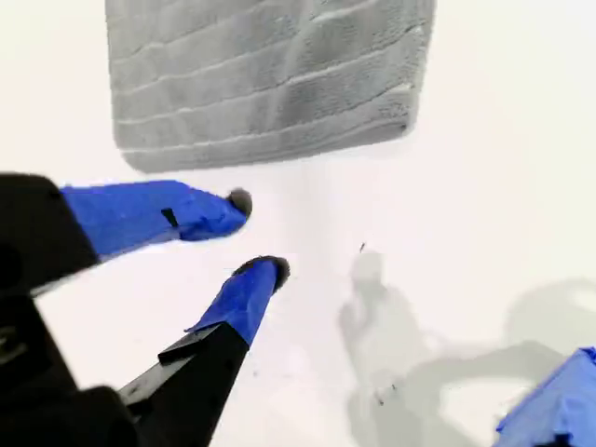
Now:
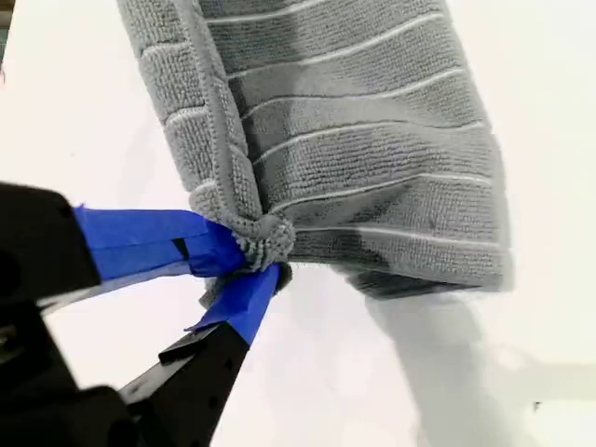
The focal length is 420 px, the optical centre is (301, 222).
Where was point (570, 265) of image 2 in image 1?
[452, 182]
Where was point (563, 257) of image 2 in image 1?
[449, 174]
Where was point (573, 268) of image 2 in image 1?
[453, 185]
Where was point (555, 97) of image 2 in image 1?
[484, 30]
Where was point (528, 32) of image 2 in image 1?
out of view
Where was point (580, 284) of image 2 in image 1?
[455, 200]
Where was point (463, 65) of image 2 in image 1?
out of view
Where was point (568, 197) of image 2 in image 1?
[467, 123]
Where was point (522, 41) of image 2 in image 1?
out of view
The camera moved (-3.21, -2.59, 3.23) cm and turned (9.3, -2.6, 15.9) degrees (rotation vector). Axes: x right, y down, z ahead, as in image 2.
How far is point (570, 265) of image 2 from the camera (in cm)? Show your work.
In image 1: (452, 182)
Lens distortion: small
With the camera's turn undone = (452, 182) rotated by (-9.3, 2.6, -15.9) degrees = (464, 207)
Shift in x = 464 - 570 = -106 px
Pixels from centre = 464 - 301 = 163 px
Depth = (focal length * move right - pixels from centre * move ahead) / shift = (420 * (-3.21) - 163 * 3.23) / (-106) = (-1348.2 - 526.49) / (-106) = -1874.69 / (-106) = 17.7 cm
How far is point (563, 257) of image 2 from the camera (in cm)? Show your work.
In image 1: (449, 174)
Lens distortion: small
With the camera's turn undone = (449, 174) rotated by (-9.3, 2.6, -15.9) degrees = (459, 200)
Shift in x = 459 - 563 = -104 px
Pixels from centre = 459 - 301 = 158 px
Depth = (focal length * move right - pixels from centre * move ahead) / shift = (420 * (-3.21) - 158 * 3.23) / (-104) = (-1348.2 - 510.34) / (-104) = -1858.54 / (-104) = 17.9 cm
